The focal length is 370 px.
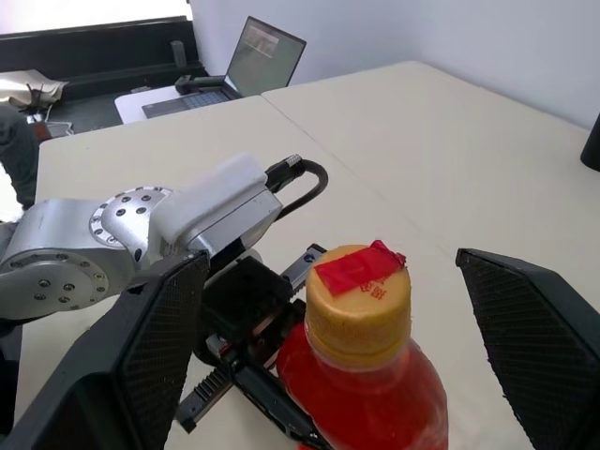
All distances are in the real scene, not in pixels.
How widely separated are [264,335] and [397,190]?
1.204 ft

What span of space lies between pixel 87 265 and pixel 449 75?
2.780ft

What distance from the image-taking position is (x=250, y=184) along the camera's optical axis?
0.141m

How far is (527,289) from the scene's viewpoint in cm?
7.4

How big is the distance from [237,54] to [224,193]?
1.076 metres

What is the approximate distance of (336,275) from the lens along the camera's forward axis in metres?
0.096

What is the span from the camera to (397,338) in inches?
3.75

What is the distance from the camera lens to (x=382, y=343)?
93 mm

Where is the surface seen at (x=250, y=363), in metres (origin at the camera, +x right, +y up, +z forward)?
(-0.020, -0.060, 0.159)

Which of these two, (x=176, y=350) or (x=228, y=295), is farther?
(x=228, y=295)

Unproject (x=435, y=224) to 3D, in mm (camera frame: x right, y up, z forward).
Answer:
(161, 1, 430)

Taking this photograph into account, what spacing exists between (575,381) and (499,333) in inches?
0.94

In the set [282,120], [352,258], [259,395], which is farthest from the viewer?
[282,120]

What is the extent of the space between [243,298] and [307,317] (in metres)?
0.073

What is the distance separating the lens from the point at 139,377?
0.063 m

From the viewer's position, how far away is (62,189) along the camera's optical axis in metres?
0.517

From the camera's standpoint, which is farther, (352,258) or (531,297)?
(352,258)

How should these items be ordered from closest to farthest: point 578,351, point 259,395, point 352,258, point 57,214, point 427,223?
point 578,351 → point 352,258 → point 259,395 → point 57,214 → point 427,223

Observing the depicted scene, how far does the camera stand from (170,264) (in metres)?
0.086

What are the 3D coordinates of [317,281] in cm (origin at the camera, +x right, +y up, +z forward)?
(0.5, -1.5, 9.5)

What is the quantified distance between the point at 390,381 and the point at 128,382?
0.072 metres

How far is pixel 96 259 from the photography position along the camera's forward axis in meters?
0.204

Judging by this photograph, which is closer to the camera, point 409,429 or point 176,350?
point 176,350
